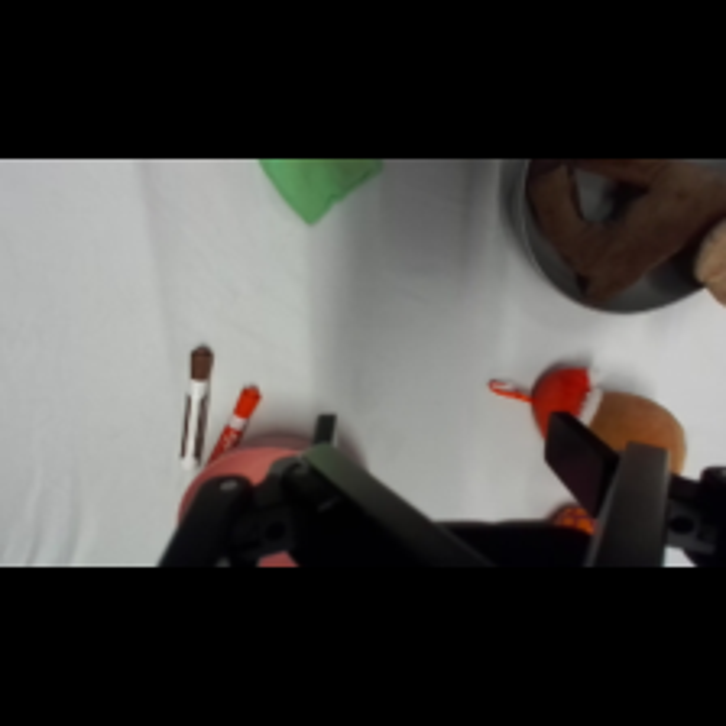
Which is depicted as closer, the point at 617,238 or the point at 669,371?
the point at 617,238

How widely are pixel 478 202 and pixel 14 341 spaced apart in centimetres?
43.8

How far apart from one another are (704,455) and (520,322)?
0.245 meters

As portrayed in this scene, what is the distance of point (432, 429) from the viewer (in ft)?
1.284

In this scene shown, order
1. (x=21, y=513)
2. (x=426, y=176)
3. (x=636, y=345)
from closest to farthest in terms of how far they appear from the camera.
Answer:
(x=426, y=176)
(x=636, y=345)
(x=21, y=513)

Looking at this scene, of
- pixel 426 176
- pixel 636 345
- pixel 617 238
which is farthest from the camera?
pixel 636 345

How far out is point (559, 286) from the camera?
29.9 cm

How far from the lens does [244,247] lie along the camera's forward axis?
1.119 feet

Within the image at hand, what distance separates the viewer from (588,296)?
316 mm

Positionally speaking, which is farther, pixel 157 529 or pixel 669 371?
pixel 157 529

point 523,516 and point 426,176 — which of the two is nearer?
point 426,176

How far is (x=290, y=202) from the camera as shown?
12.36 inches

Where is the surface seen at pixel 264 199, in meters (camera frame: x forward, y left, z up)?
(0.330, 0.084, 0.142)

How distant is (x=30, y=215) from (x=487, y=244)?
0.391 meters

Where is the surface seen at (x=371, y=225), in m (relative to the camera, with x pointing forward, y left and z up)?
(0.337, -0.006, 0.123)

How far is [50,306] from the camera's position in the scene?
35.5 centimetres

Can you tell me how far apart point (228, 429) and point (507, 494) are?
11.52 inches

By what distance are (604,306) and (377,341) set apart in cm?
18.7

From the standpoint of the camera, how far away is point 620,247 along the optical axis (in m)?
0.292

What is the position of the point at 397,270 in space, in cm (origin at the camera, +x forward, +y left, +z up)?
(34.7, -2.9, 8.6)

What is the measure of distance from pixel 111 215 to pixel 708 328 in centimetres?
54.1

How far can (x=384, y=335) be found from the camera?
0.363m

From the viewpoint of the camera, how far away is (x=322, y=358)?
37.0 centimetres
